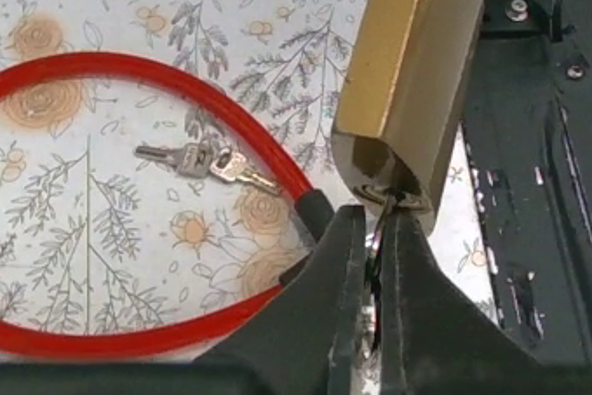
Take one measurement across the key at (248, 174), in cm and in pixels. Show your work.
Actual size: about 3.9 cm
Edges: (215, 158), (279, 190)
Size in pixels = sqrt((279 - 215)^2 + (190 - 158)^2) = 72 px
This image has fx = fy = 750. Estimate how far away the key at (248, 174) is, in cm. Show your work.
Distance from the camera = focal length * actual size / size in pixels = 750 * 3.9 / 72 = 40.6 cm
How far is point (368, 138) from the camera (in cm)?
11.8
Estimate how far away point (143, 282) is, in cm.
36.7
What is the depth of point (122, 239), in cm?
37.8
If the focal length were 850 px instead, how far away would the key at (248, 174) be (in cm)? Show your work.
Distance from the camera = focal length * actual size / size in pixels = 850 * 3.9 / 72 = 46.0 cm
